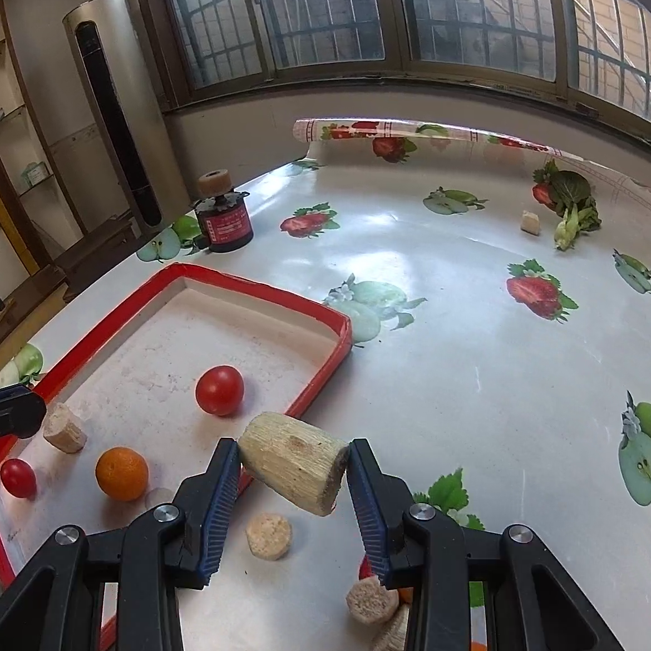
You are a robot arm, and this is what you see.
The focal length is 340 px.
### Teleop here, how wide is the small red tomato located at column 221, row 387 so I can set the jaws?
0.031 m

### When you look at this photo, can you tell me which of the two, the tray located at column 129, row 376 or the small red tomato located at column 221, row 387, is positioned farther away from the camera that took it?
The tray

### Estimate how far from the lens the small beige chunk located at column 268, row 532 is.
0.156 m

